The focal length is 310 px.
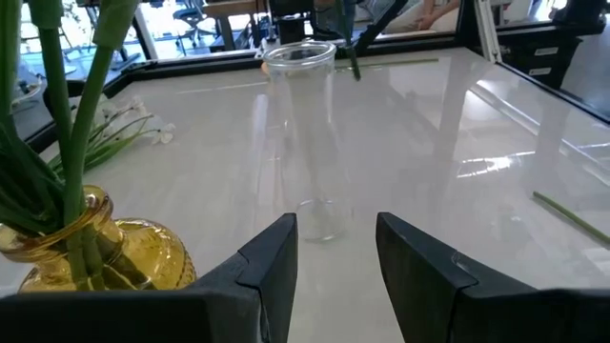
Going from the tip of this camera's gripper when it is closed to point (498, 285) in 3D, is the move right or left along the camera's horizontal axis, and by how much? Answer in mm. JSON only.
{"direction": "right", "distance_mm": 26}

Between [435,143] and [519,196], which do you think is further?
[435,143]

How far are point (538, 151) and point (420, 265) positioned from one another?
0.33 meters

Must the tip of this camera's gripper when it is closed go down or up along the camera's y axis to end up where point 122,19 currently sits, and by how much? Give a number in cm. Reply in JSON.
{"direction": "up", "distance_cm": 6.0}

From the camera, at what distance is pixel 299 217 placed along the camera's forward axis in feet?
0.93

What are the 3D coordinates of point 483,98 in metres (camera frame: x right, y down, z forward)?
(0.247, -0.107, 0.429)

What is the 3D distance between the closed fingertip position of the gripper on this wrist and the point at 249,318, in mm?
61

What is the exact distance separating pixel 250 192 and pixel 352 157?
12.1 centimetres

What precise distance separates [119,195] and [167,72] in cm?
44.2

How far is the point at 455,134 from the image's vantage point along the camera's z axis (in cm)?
36.5

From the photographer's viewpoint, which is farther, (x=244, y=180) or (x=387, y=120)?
(x=387, y=120)

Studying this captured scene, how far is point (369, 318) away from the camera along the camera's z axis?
0.20m

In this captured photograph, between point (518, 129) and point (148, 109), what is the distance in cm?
56.8

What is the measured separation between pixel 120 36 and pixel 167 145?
374mm

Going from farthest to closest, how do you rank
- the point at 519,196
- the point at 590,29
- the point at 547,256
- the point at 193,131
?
the point at 590,29 > the point at 193,131 > the point at 519,196 > the point at 547,256

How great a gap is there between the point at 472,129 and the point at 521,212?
144mm

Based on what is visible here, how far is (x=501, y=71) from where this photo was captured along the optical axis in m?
0.50

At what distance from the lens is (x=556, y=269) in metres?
0.21

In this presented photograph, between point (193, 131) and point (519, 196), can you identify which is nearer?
point (519, 196)

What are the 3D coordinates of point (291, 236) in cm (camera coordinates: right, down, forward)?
(-0.5, 1.7, 8.7)

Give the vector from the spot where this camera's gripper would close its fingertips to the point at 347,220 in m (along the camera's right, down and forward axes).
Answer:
(0.025, 0.021, 0.165)

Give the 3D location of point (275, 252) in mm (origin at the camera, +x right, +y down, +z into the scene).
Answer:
(-8, 19, 74)

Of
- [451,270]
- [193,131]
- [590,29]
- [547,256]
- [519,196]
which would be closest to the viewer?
[451,270]

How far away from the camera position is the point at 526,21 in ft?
2.11

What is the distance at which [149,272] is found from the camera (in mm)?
123

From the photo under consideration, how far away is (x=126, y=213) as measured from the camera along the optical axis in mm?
313

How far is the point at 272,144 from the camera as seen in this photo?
398mm
